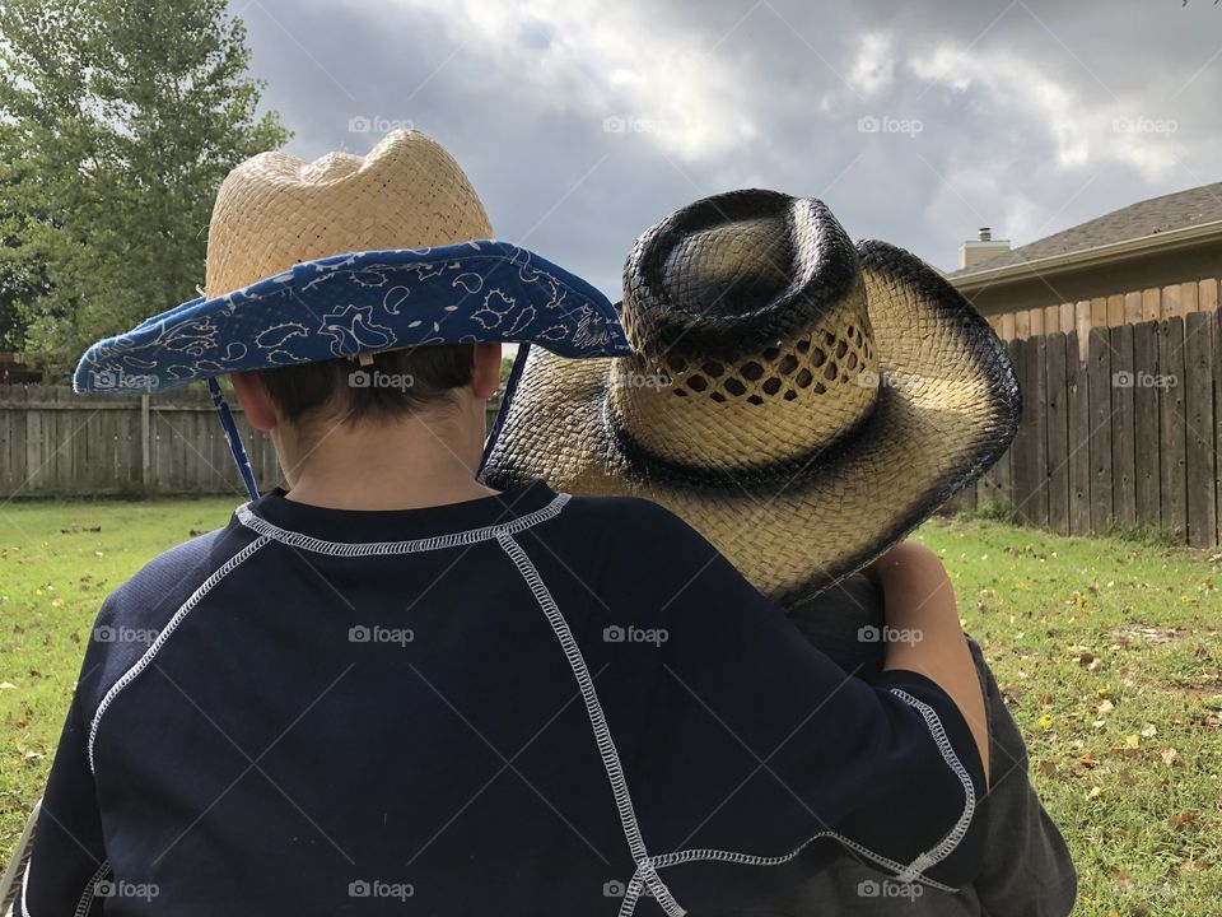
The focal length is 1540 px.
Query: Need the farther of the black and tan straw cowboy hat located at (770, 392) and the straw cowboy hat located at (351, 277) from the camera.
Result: black and tan straw cowboy hat
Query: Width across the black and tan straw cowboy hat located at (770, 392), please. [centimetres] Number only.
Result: 35.4
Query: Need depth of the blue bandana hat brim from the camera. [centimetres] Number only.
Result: 84.3
